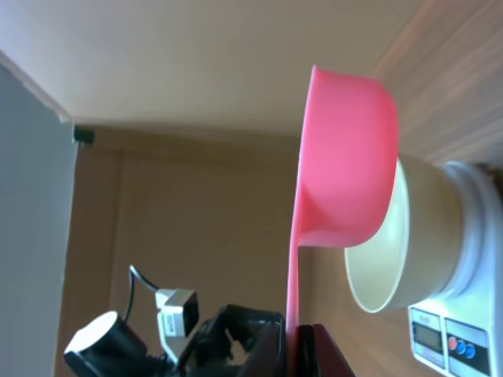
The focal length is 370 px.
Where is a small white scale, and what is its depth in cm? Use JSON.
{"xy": [457, 320], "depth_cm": 35.4}
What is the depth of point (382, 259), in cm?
44.3
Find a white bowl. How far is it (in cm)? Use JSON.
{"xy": [414, 252], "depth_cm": 30.1}
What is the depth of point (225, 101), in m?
0.930
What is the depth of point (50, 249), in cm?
238.0
